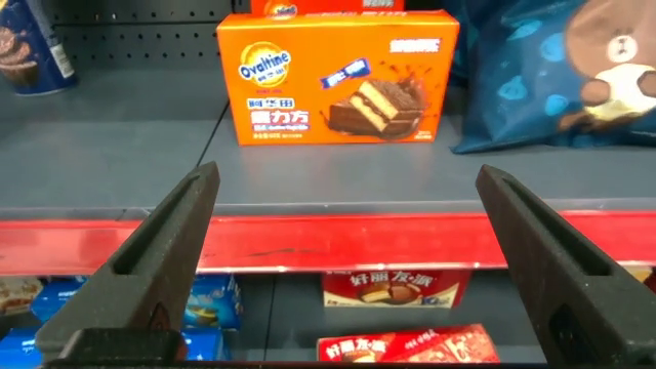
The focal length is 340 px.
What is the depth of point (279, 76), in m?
0.267
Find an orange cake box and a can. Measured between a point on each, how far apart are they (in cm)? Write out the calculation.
Orange cake box: at (335, 77), depth ≈ 26.6 cm
Can: at (37, 70), depth ≈ 37.7 cm
Offset across the image ≈ 33.5 cm
Depth offset = 37.7 - 26.6 = 11.1 cm
Total distance = √(offset across the image² + depth offset²) = √(33.5² + 11.1²) = 35.3 cm
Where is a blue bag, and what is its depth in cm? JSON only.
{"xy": [561, 55], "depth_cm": 24.5}
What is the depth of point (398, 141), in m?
0.300
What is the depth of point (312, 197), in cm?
24.4
